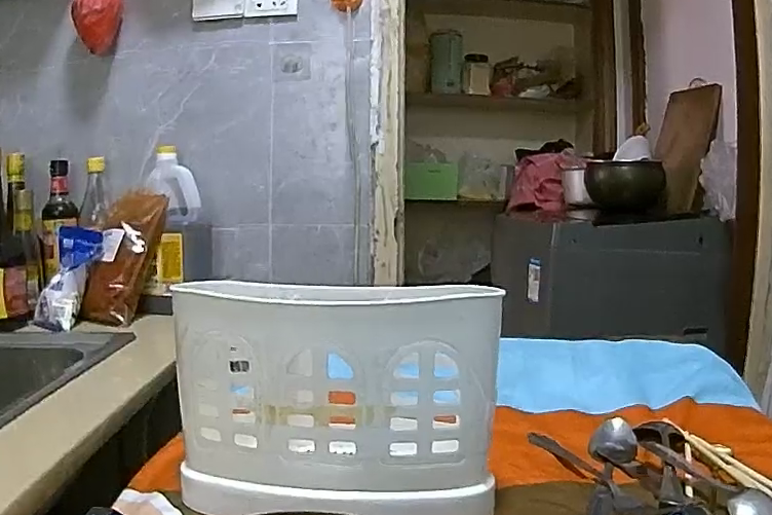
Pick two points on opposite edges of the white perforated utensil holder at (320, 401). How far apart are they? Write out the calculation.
Actual span ~ 17.6 cm
Edge pixels: (180, 404), (492, 410)
Apparent span = sqrt((492 - 180)**2 + (410 - 404)**2) = 312 px
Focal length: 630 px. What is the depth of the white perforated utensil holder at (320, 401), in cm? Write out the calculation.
Depth = focal length * actual span / apparent span = 630 * 17.6 / 312 = 35.5 cm
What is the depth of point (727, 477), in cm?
39.1
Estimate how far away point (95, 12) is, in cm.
81.5
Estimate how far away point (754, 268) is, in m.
1.051
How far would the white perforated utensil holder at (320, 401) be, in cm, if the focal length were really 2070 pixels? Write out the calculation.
Depth = focal length * actual span / apparent span = 2070 * 17.6 / 312 = 116.8 cm
